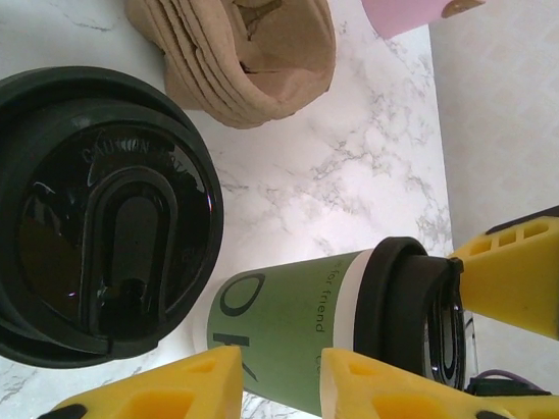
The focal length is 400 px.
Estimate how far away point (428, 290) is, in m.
0.142
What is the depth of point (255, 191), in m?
0.281
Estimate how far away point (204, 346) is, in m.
0.227
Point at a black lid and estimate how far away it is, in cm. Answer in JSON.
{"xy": [89, 218], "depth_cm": 10.2}
